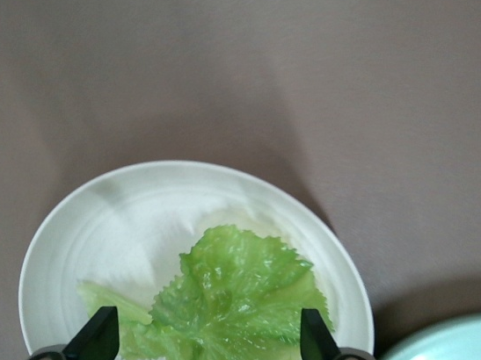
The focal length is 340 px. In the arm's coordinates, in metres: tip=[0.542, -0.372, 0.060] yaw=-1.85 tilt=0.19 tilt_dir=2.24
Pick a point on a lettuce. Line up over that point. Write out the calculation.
Lettuce: at (232, 316)
Spot straight below the gripper: (222, 284)
Gap right in the image: about 0.006 m
Gap up in the image: about -0.023 m
Image right, in the arm's axes = (cos(yaw), sin(yaw)) = (cos(-1.85), sin(-1.85)) = (-0.276, -0.961)
Image up, in the arm's axes = (-sin(yaw), cos(yaw)) = (0.961, -0.276)
Move = gap right * image right + gap up * image up = 0.006 * (-0.276, -0.961) + (-0.023) * (0.961, -0.276) = (-0.024, 0.001) m
New position = tip + move = (0.542, -0.372) + (-0.024, 0.001) = (0.518, -0.371) m
Length of the move = sqrt((-0.024)^2 + 0.001^2) = 0.024 m
Lined up to begin with (within 0.02 m)? 0.024 >= 0.02, so no
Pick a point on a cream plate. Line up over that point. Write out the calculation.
Cream plate: at (123, 225)
Spot straight below the gripper: (222, 284)
Gap right in the image: about -0.065 m
Gap up in the image: about 0.033 m
Image right, in the arm's axes = (cos(yaw), sin(yaw)) = (cos(-1.85), sin(-1.85)) = (-0.276, -0.961)
Image up, in the arm's axes = (-sin(yaw), cos(yaw)) = (0.961, -0.276)
Move = gap right * image right + gap up * image up = -0.065 * (-0.276, -0.961) + 0.033 * (0.961, -0.276) = (0.050, 0.053) m
New position = tip + move = (0.542, -0.372) + (0.050, 0.053) = (0.592, -0.319) m
Length of the move = sqrt(0.050^2 + 0.053^2) = 0.073 m
Lined up to begin with (within 0.02 m)? 0.073 >= 0.02, so no
